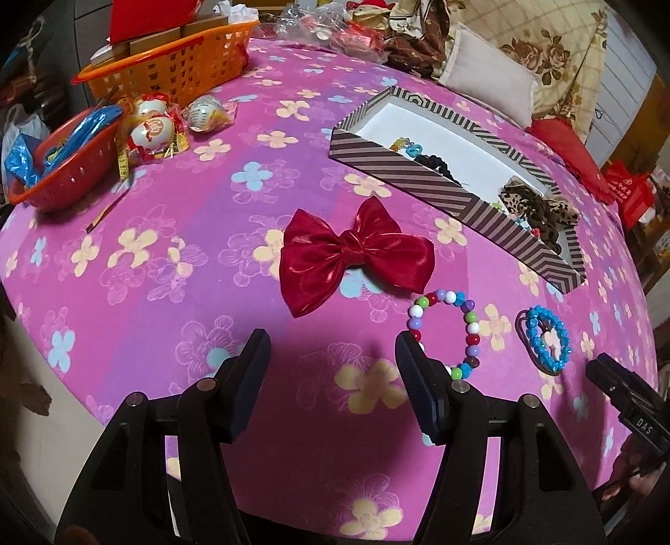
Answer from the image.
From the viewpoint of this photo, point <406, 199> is 23.5 centimeters away.
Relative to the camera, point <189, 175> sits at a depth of 20.9 centimeters.
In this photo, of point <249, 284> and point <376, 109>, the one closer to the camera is point <249, 284>.
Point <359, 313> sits 16.8 centimeters from the camera.
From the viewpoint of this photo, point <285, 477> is 11.0 centimeters away.
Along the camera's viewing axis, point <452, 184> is 20.5 centimeters out.
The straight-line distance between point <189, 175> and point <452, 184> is 24.6 centimeters.
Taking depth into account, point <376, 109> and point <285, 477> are 41.2 centimeters apart.
